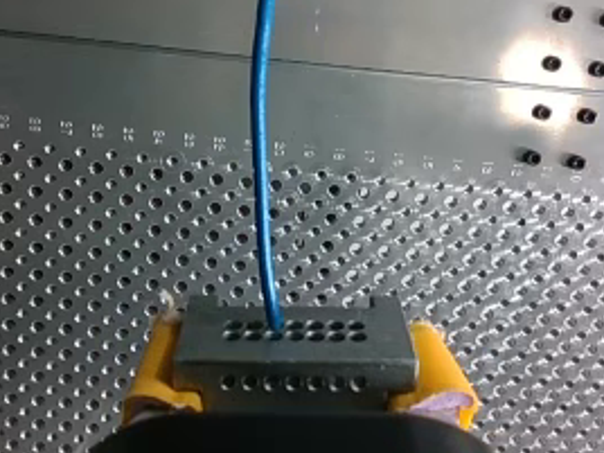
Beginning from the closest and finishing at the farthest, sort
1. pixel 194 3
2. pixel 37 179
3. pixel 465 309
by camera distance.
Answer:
pixel 194 3
pixel 37 179
pixel 465 309

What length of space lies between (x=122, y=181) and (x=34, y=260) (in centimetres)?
8.5

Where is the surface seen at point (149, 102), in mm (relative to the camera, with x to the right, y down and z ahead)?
(-98, -80, 439)

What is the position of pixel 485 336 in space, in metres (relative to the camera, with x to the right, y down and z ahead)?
(0.133, 0.080, 0.495)

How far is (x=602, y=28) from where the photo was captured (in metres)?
0.433

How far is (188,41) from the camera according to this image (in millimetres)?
428

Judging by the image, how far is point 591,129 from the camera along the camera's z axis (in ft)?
1.482

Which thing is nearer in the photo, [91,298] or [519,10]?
[519,10]

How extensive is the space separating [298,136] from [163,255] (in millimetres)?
125

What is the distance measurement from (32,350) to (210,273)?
0.470 feet

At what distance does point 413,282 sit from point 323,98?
14.5cm

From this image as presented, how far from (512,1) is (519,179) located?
11.4 cm

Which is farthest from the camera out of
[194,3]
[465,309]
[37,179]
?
[465,309]

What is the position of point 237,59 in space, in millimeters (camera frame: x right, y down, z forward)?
(-41, -106, 434)

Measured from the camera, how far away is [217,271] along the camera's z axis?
18.63 inches

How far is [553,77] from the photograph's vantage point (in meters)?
0.441

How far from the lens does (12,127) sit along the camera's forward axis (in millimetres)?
440

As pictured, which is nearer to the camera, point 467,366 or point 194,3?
point 194,3

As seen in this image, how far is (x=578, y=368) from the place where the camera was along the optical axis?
19.81 inches

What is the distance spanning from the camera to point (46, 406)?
500 millimetres

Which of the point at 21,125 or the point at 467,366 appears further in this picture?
the point at 467,366

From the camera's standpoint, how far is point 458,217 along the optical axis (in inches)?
18.38

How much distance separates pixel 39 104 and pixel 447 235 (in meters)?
0.285
